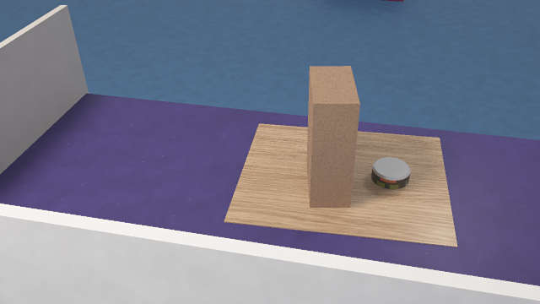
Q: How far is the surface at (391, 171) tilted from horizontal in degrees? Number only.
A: 0
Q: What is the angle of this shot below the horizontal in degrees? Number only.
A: 35
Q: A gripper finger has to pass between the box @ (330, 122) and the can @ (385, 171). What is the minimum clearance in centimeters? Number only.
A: 6
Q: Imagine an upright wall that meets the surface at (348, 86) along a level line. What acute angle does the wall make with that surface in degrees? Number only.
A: 90
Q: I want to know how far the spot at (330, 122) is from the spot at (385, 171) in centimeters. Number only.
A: 24
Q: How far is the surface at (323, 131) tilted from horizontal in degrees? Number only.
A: 90
